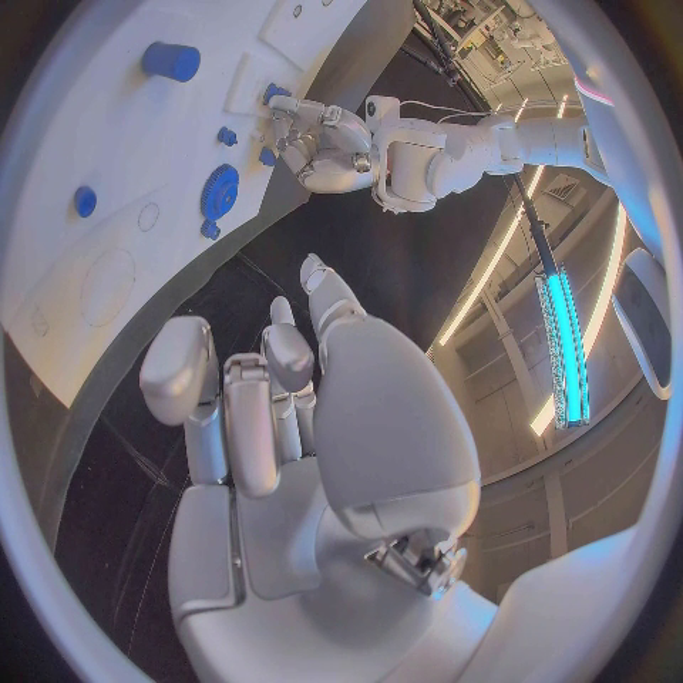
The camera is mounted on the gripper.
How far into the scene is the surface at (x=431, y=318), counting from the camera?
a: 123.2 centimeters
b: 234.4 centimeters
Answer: a
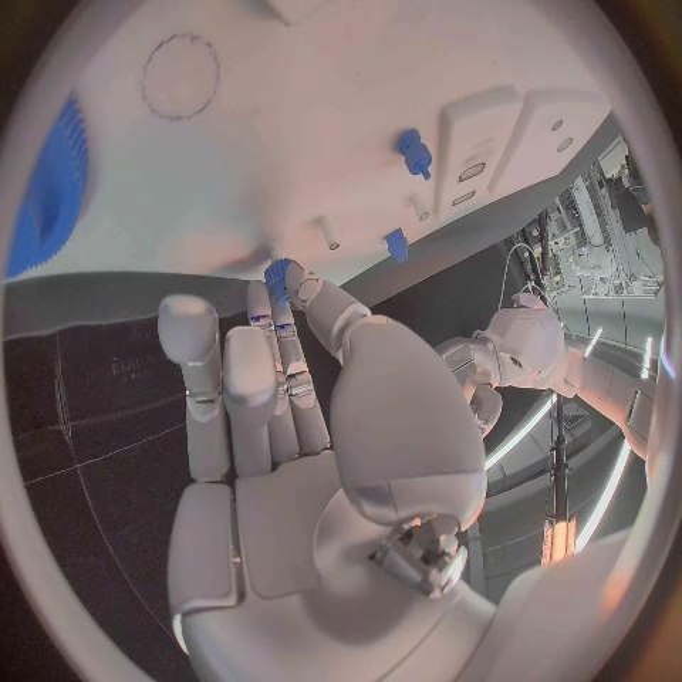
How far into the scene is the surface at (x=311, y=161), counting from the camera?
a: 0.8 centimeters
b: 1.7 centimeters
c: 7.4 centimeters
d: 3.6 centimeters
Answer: c
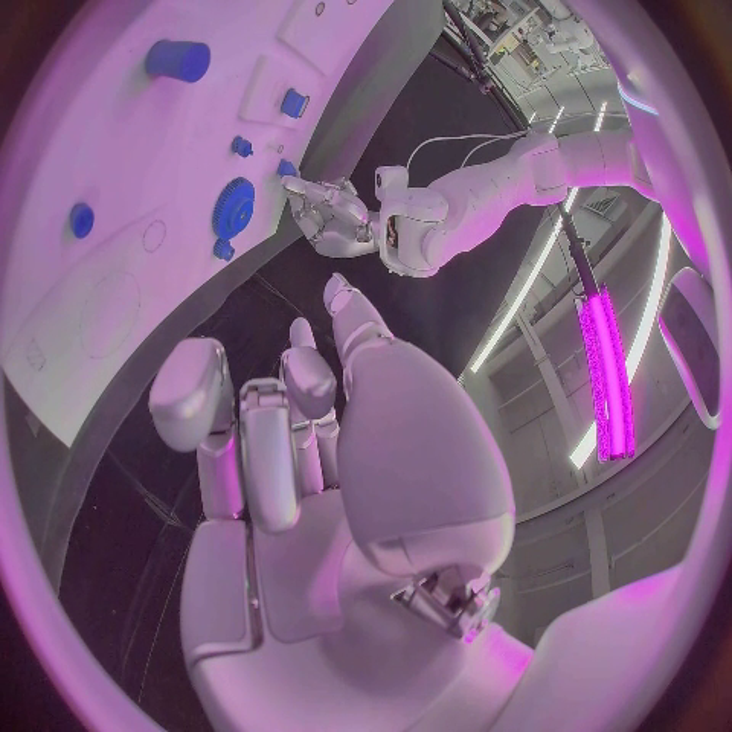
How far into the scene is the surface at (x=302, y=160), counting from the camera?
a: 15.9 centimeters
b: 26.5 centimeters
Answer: b
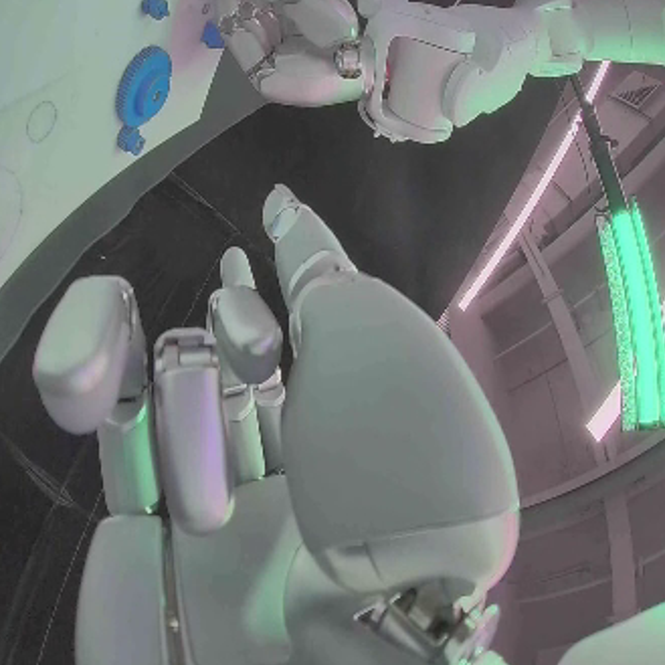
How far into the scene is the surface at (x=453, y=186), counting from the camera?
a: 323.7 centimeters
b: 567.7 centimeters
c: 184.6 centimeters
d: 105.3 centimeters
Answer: d
